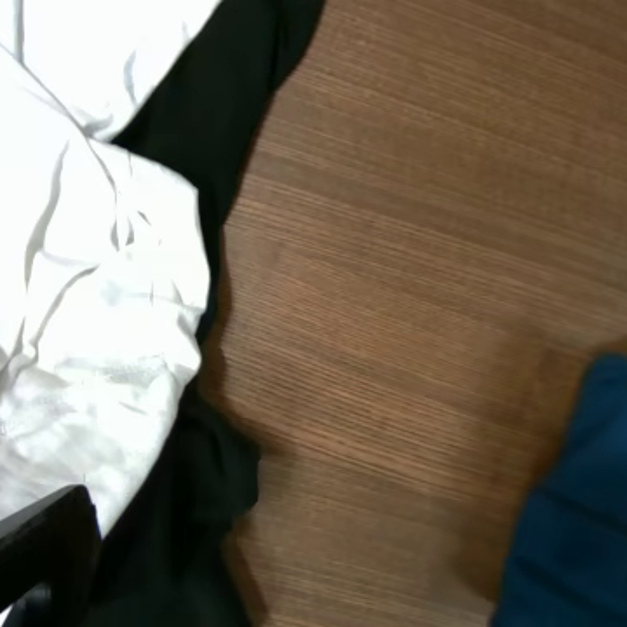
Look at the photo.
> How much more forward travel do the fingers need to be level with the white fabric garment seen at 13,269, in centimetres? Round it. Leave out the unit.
17
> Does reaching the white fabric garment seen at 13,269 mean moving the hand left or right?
left
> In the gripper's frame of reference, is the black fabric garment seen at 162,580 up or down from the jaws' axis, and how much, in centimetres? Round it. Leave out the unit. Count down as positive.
14
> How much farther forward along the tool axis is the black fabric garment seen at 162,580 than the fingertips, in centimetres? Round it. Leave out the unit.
10
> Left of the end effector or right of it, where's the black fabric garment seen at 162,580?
left
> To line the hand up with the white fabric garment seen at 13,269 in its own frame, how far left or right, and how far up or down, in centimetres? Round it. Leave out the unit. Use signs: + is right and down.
(-16, 2)
